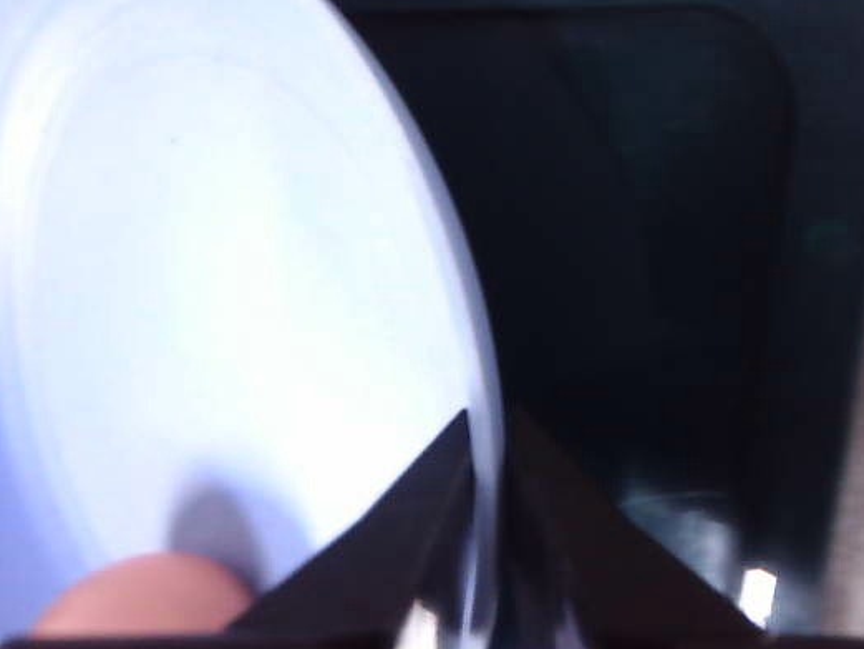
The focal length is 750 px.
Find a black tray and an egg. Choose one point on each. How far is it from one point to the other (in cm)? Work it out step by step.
Black tray: at (659, 115), depth: about 11.0 cm
Egg: at (153, 593), depth: about 15.4 cm
Difference in the image plane: about 13.0 cm
Depth difference = 15.4 - 11.0 = 4.4 cm
Distance = sqrt(difference in the image plane^2 + depth difference^2) = sqrt(13.0^2 + 4.4^2) = 13.7 cm
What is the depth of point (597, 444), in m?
0.122
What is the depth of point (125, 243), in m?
0.185
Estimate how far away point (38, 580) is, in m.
0.209
